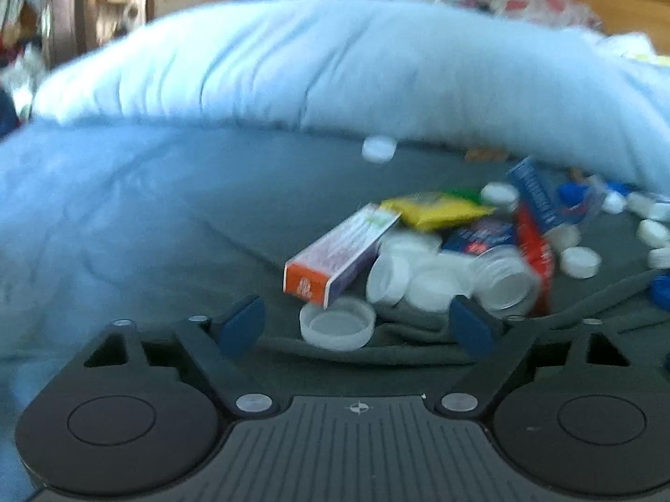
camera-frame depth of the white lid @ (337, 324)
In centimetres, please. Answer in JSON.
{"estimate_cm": 18.2}
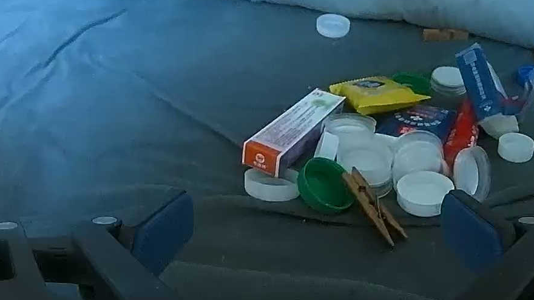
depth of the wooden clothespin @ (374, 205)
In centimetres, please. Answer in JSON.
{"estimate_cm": 28.9}
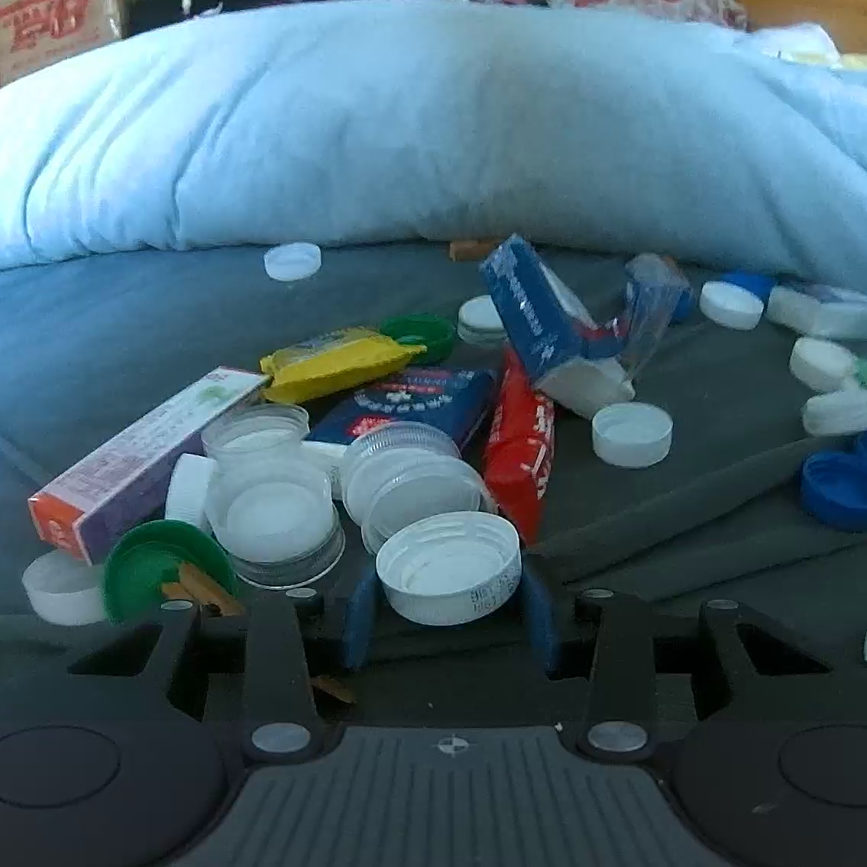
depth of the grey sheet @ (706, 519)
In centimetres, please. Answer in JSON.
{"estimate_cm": 18.4}
